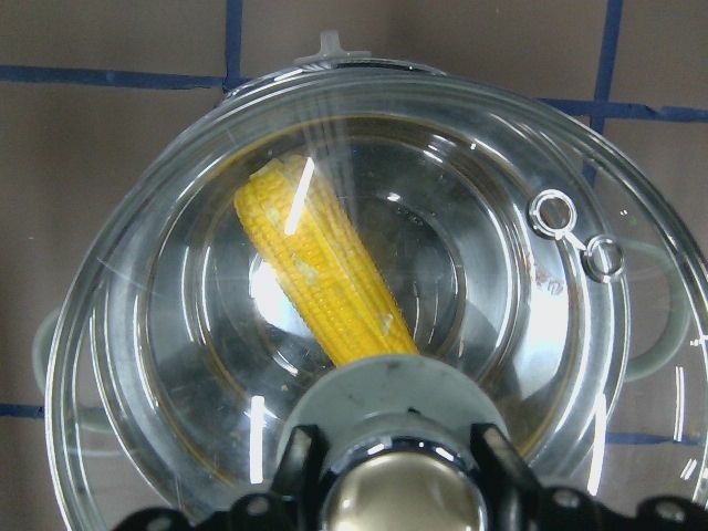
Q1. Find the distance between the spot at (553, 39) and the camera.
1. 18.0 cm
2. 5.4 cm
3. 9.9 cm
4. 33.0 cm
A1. 4. 33.0 cm

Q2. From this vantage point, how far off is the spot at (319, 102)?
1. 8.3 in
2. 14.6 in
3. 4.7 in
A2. 1. 8.3 in

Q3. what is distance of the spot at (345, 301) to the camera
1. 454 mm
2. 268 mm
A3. 2. 268 mm

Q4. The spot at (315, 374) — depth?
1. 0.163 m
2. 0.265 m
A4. 2. 0.265 m

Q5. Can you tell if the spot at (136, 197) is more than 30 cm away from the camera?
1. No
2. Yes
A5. 1. No

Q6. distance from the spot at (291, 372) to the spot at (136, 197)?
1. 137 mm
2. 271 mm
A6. 1. 137 mm

